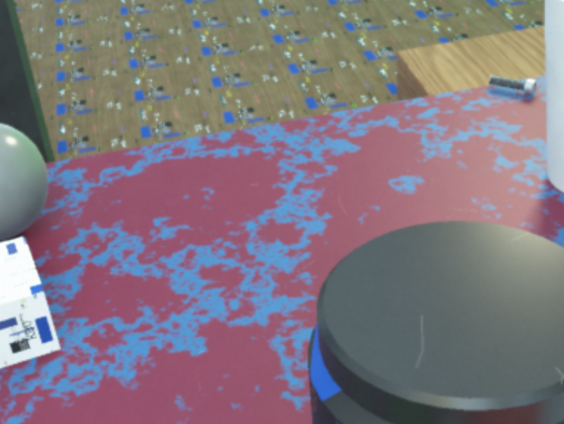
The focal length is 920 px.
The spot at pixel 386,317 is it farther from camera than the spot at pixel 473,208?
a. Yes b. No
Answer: b
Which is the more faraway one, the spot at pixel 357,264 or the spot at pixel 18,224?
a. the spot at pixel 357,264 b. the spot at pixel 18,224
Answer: b
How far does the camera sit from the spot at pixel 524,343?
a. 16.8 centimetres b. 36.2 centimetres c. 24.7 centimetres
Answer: c
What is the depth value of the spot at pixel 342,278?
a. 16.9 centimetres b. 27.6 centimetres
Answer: b
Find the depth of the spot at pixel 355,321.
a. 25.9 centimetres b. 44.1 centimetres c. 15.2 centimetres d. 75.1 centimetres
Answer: a
